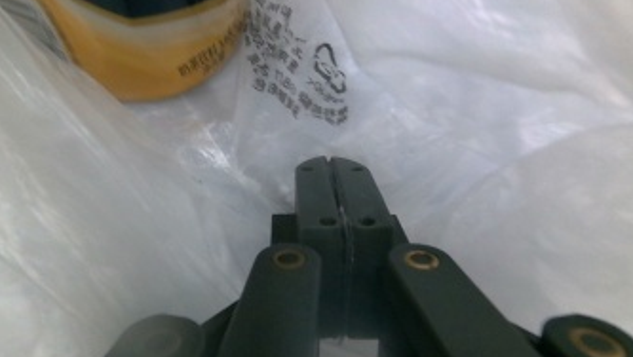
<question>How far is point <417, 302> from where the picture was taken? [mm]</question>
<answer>62 mm</answer>
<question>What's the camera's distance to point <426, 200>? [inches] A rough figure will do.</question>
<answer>5 in</answer>
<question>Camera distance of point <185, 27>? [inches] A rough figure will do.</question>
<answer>3 in</answer>
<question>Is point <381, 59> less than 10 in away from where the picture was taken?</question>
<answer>Yes</answer>
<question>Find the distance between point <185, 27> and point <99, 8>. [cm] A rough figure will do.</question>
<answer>2 cm</answer>
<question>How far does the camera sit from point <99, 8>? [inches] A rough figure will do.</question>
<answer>3 in</answer>
